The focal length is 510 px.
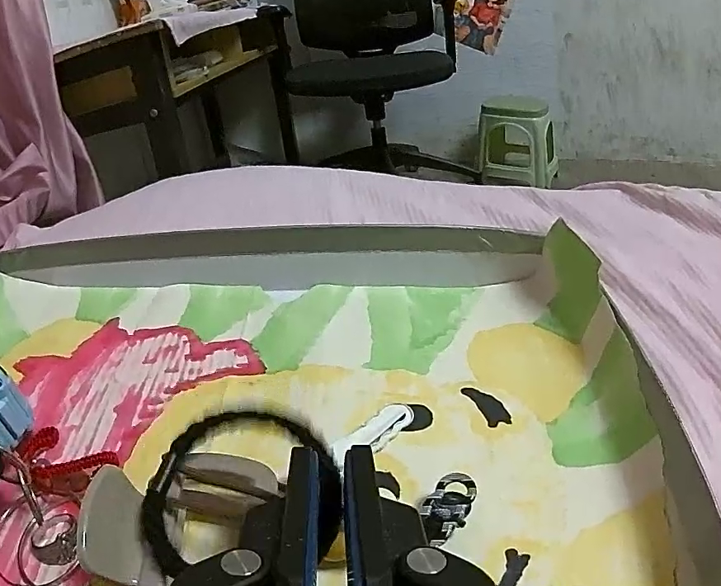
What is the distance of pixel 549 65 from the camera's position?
5.692 feet

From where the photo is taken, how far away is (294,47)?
1.618 metres

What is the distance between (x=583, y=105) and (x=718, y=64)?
71.5 centimetres

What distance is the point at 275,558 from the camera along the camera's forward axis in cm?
7.4

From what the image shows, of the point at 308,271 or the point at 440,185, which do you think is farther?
the point at 440,185

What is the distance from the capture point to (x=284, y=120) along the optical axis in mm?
1834

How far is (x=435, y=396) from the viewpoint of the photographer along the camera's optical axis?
19.8 centimetres

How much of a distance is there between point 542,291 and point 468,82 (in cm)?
178.3

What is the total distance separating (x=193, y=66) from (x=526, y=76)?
4.353 feet

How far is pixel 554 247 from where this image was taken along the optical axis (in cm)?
23.8

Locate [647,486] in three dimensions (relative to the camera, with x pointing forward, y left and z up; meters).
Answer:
(0.142, -0.098, -0.062)

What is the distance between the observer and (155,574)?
10.2 centimetres

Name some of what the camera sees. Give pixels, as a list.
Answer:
- black hair tie [156,516]

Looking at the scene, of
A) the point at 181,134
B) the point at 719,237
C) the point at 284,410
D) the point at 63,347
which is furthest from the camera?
the point at 181,134

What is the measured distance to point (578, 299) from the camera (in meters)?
0.216

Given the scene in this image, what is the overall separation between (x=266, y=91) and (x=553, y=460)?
1.901 meters

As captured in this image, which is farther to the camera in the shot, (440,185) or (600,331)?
(440,185)

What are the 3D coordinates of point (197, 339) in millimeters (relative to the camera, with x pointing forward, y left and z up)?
(231, 77, -22)
